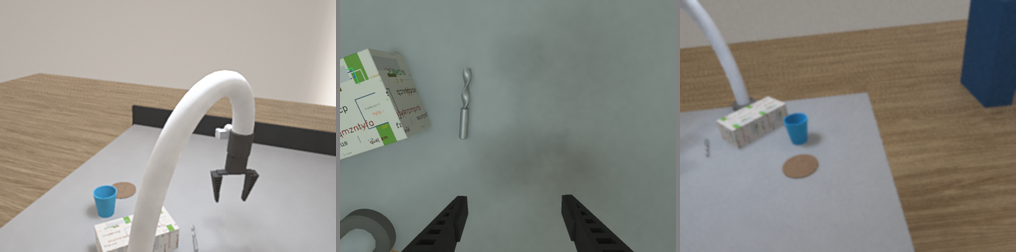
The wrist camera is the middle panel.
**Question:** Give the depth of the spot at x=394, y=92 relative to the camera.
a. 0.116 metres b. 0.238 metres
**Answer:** b

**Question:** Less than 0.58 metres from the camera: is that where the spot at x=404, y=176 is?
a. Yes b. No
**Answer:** a

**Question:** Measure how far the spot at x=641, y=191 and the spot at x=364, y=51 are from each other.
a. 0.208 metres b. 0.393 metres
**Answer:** b

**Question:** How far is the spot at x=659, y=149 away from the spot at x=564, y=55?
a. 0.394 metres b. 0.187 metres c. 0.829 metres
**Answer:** b

